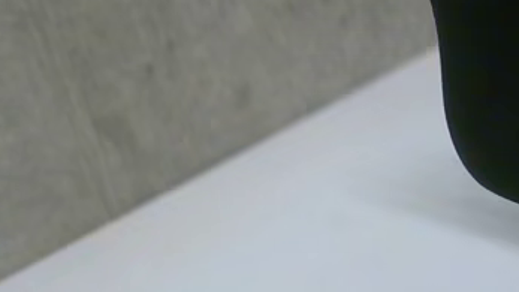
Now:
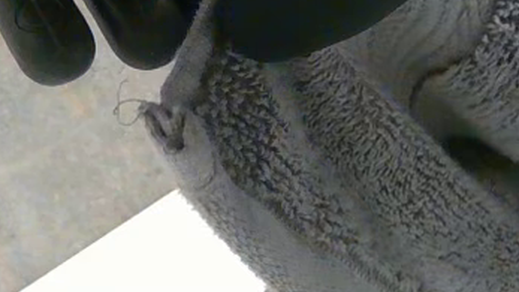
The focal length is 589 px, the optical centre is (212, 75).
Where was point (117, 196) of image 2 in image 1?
out of view
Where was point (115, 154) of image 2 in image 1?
out of view
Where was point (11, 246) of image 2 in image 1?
out of view
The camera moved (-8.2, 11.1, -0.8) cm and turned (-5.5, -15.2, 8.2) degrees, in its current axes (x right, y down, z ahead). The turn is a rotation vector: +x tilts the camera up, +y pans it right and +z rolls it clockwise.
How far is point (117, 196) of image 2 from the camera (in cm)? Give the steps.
Same point in image 1: out of view, so can't triangulate
Estimated depth ≈ 67.8 cm
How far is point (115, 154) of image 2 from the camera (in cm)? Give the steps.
Same point in image 1: out of view, so can't triangulate
Estimated depth ≈ 67.3 cm
